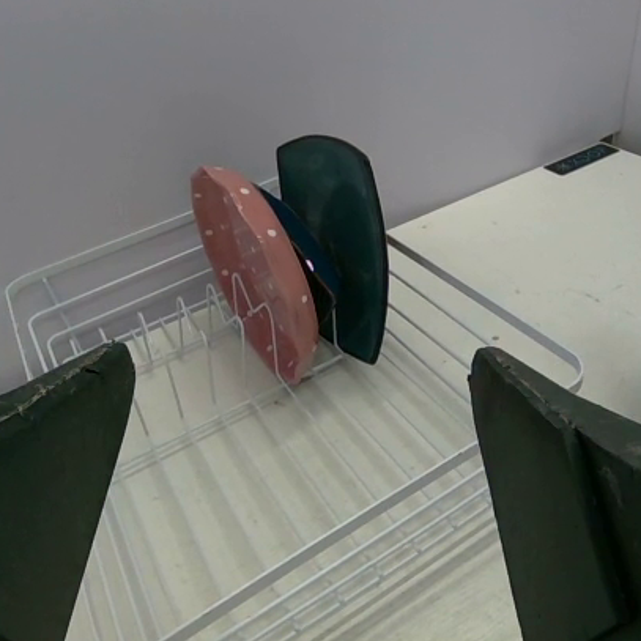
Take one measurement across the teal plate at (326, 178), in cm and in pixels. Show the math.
True size ≈ 19.4 cm
Edges: (314, 135), (371, 363)
Size in pixels = √((371 - 314)² + (363 - 135)²) = 235 px
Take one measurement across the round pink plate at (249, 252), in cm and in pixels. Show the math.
True size ≈ 17.5 cm
Edges: (206, 167), (308, 370)
Size in pixels = √((308 - 206)² + (370 - 167)²) = 227 px
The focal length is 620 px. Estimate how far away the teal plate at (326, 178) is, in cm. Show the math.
Depth = focal length × true size / size in pixels = 620 × 19.4 / 235 = 51.2 cm
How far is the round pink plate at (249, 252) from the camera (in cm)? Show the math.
Depth = focal length × true size / size in pixels = 620 × 17.5 / 227 = 47.8 cm
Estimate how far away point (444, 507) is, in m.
0.44
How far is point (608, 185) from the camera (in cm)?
75.7
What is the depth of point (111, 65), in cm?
51.6
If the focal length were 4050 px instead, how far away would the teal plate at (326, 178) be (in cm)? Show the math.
Depth = focal length × true size / size in pixels = 4050 × 19.4 / 235 = 334.3 cm
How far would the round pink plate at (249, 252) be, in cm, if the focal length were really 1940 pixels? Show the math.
Depth = focal length × true size / size in pixels = 1940 × 17.5 / 227 = 149.6 cm
